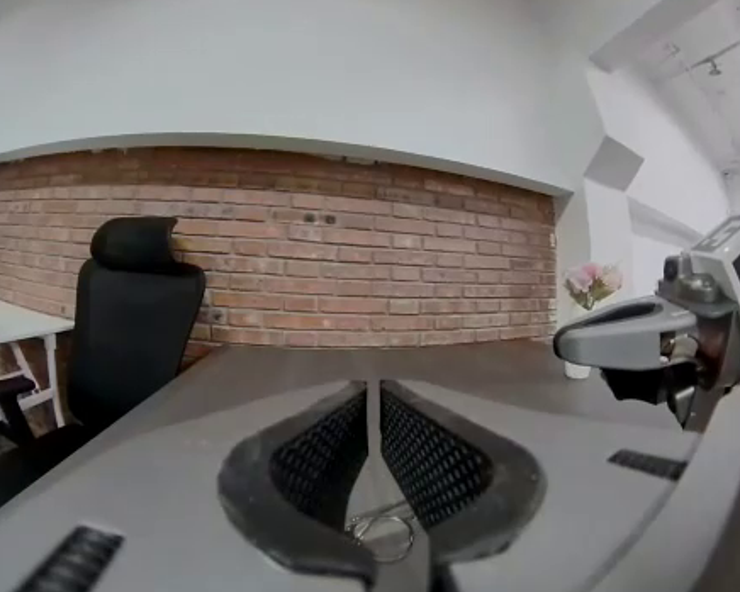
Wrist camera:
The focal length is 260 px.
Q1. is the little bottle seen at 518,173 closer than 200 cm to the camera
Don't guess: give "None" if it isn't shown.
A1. None

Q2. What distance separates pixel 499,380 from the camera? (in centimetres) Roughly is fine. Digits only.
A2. 62

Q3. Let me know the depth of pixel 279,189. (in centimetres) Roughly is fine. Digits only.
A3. 83

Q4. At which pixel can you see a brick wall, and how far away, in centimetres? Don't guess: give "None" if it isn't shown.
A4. 336,246, 88 cm

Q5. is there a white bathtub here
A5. no

